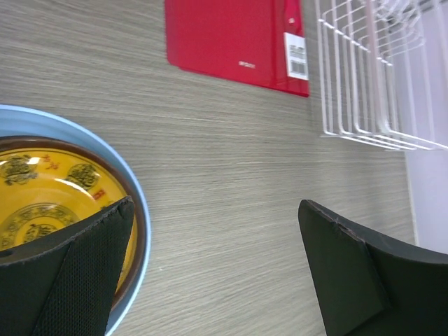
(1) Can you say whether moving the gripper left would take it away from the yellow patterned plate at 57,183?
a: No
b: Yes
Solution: a
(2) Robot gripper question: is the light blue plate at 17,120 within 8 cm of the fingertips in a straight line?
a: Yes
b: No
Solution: b
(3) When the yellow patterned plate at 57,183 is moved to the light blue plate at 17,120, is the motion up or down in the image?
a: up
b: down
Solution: a
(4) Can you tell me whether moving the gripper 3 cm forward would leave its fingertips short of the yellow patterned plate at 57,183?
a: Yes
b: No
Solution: a
